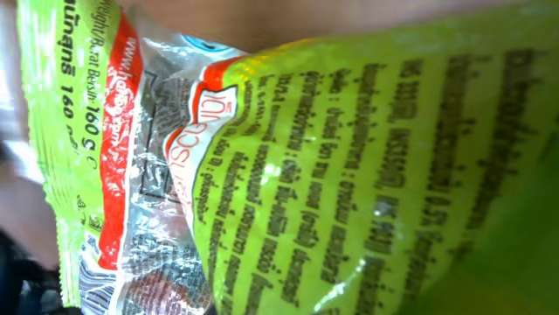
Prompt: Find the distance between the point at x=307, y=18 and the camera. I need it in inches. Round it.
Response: 5

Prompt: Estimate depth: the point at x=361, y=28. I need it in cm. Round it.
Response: 12

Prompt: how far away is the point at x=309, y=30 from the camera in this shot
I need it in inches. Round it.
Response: 5

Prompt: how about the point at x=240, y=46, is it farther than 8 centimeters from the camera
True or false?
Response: True.

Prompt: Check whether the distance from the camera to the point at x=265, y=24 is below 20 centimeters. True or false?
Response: True.

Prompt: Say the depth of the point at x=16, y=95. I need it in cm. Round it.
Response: 26

